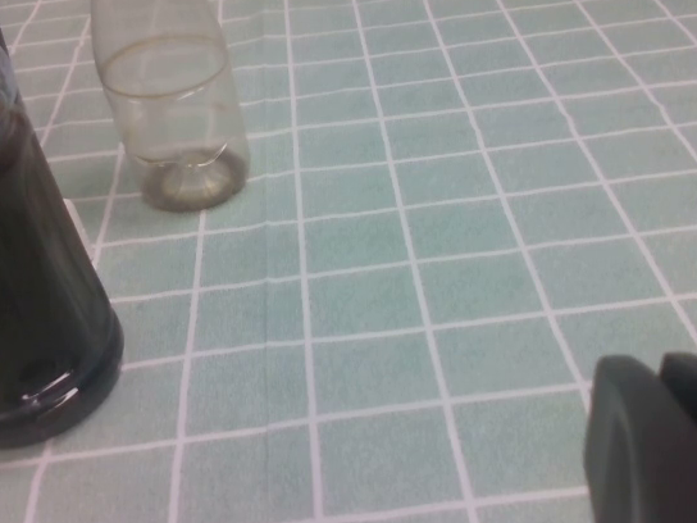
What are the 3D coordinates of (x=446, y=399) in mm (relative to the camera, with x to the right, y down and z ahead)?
(36, 51, 286)

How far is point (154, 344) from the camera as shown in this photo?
0.32m

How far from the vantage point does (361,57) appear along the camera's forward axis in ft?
1.63

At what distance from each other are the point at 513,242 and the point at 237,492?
0.17 meters

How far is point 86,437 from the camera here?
0.29m

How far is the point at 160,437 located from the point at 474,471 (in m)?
0.11

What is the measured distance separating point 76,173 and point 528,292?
0.25m

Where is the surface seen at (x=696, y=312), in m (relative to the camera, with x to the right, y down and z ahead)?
(0.138, 0.020, 0.309)

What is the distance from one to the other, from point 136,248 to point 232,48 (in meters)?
0.20

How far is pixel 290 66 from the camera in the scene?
1.630 ft

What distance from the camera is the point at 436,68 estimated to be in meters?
0.48

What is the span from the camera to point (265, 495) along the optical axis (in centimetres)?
26.2

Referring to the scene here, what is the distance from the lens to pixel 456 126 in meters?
0.43

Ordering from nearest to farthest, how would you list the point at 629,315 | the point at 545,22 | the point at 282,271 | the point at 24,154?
the point at 24,154 < the point at 629,315 < the point at 282,271 < the point at 545,22

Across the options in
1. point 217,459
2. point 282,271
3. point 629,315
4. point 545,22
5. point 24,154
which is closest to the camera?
point 24,154

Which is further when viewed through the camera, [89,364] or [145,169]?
[145,169]

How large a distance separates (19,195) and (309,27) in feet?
1.09

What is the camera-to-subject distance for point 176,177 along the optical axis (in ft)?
1.23

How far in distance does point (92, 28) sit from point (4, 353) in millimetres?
149

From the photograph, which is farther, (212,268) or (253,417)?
(212,268)

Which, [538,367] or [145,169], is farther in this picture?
[145,169]

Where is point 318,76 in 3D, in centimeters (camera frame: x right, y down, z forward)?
(-1.9, -11.4, 48.3)

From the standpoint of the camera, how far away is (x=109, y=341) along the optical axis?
0.30 metres
